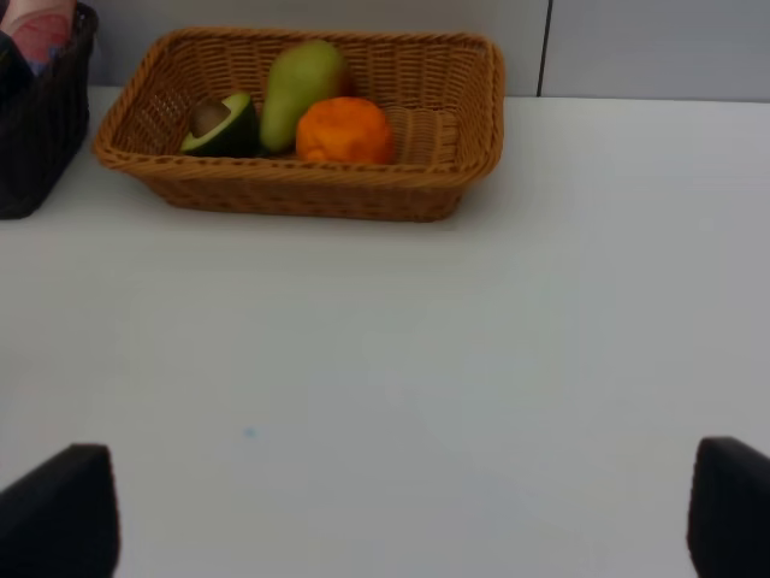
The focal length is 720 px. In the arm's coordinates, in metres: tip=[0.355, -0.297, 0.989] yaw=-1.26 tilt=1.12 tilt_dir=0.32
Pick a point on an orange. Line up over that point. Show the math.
Orange: pixel (345, 129)
Spot straight below the gripper: below the picture
Gap right in the picture: about -0.033 m
Gap up in the picture: about 0.388 m
Picture right, in the arm's axes = (cos(yaw), sin(yaw)) = (cos(-1.26), sin(-1.26)) = (0.306, -0.952)
Picture up, in the arm's axes = (-sin(yaw), cos(yaw)) = (0.952, 0.306)
Move = gap right * picture right + gap up * picture up = -0.033 * (0.306, -0.952) + 0.388 * (0.952, 0.306) = (0.359, 0.150) m
New position = tip + move = (0.355, -0.297) + (0.359, 0.150) = (0.714, -0.147) m
Length of the move = sqrt(0.359^2 + 0.150^2) = 0.389 m
Lined up to begin with (within 0.02 m)? 0.389 >= 0.02, so no
